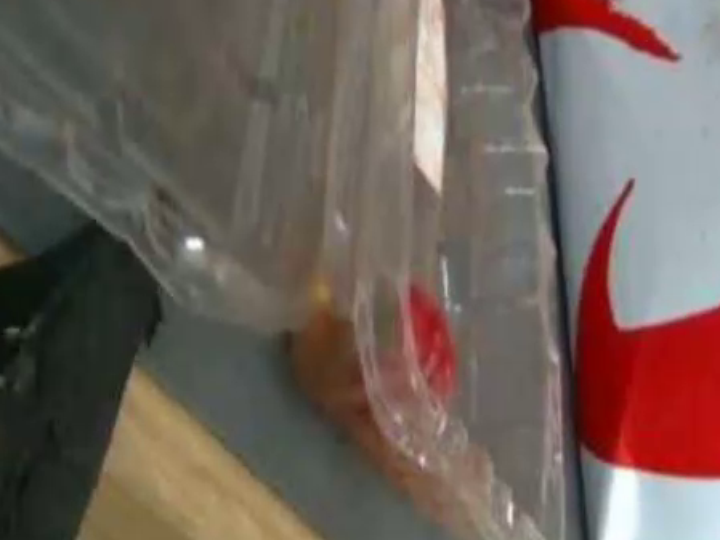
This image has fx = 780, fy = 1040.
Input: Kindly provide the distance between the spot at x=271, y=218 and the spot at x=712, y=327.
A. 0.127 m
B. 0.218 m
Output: B.
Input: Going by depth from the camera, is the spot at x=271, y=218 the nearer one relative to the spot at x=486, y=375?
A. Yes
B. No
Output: A.
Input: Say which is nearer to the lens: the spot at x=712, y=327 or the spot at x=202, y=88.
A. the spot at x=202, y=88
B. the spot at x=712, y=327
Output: A.
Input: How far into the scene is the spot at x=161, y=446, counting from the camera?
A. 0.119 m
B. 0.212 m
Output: A.
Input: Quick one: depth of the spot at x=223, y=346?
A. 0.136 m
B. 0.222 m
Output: A.
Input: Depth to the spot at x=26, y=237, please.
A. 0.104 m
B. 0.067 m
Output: A.
